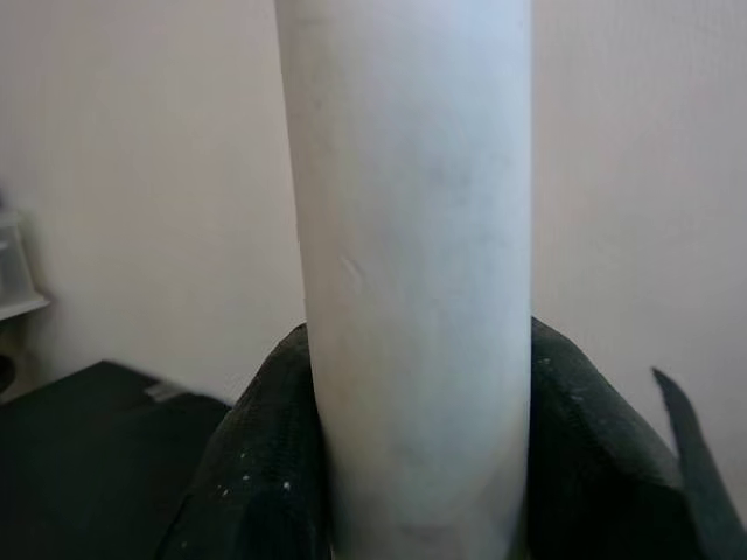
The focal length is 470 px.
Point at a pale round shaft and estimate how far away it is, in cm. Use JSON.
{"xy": [409, 98], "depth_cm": 5.4}
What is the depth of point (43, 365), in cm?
84.8
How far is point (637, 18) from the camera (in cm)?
27.2
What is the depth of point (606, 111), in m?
0.293
